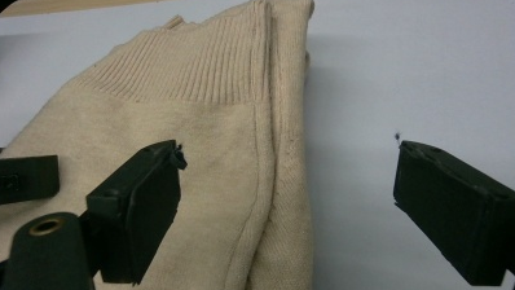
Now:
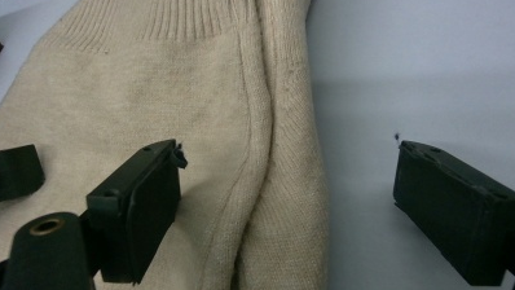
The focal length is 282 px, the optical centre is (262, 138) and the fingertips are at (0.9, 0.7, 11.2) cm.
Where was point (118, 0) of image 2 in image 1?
[151, 60]
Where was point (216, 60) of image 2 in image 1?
[234, 123]
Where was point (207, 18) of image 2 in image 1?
[230, 91]
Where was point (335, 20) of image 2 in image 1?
[320, 99]
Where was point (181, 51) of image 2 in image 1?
[206, 112]
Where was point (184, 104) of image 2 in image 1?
[203, 152]
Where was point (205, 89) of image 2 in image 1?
[222, 143]
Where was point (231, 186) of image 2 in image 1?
[244, 220]
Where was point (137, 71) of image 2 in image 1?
[168, 122]
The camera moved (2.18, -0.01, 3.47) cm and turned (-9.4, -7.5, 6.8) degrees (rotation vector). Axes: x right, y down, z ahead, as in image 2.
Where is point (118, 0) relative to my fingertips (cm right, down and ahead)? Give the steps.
Match in image 1: (151, 60)
Lens distortion: small
With the camera's turn undone = (151, 60) rotated by (9.4, 7.5, -6.8) degrees = (176, 24)
Parallax in x = 176 − 118 = 58 px
Pixels from centre = 176 − 262 = -86 px
Depth = (focal length × move right − pixels from centre × move ahead) ÷ parallax = (282 × 2.18 − (-86) × 3.47) ÷ 58 = (614.76 − (-298.42)) ÷ 58 = 913.18 ÷ 58 = 15.7 cm
Right of the camera = (x − centre x) × depth ÷ focal length = (118 − 262) × 15.7 ÷ 282 = -8.0 cm
Down from the camera = (y − centre y) × depth ÷ focal length = (0 − 138) × 15.7 ÷ 282 = -7.7 cm
From the fingertips = (right, down, depth) − fingertips = (-8.0, -7.7, 15.7) − (0.9, 0.7, 11.2) = (-8.9, -8.4, 4.5) cm
Is that point where the fingertips would close? no
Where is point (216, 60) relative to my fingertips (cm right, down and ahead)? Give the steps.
Match in image 1: (234, 123)
Lens distortion: small
With the camera's turn undone = (234, 123) rotated by (9.4, 7.5, -6.8) degrees = (266, 77)
Parallax in x = 266 − 216 = 50 px
Pixels from centre = 266 − 262 = 4 px
Depth = (focal length × move right − pixels from centre × move ahead) ÷ parallax = (282 × 2.18 − 4 × 3.47) ÷ 50 = (614.76 − 13.88) ÷ 50 = 600.88 ÷ 50 = 12.0 cm
Right of the camera = (x − centre x) × depth ÷ focal length = (216 − 262) × 12.0 ÷ 282 = -2.0 cm
Down from the camera = (y − centre y) × depth ÷ focal length = (60 − 138) × 12.0 ÷ 282 = -3.3 cm
From the fingertips = (right, down, depth) − fingertips = (-2.0, -3.3, 12.0) − (0.9, 0.7, 11.2) = (-2.9, -4.0, 0.8) cm
Is that point where the fingertips would close? no
